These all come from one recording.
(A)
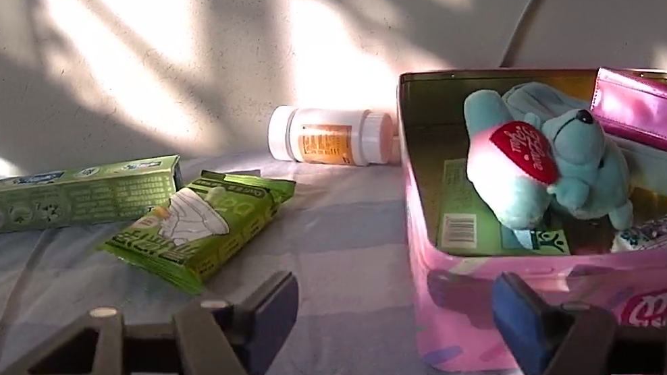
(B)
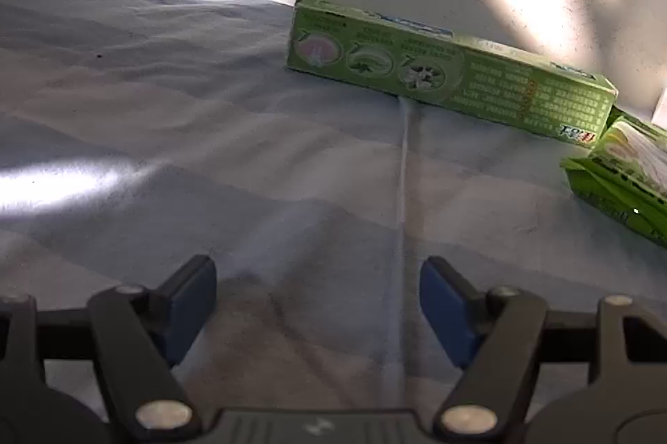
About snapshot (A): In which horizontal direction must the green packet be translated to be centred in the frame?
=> Right.
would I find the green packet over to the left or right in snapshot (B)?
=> Right.
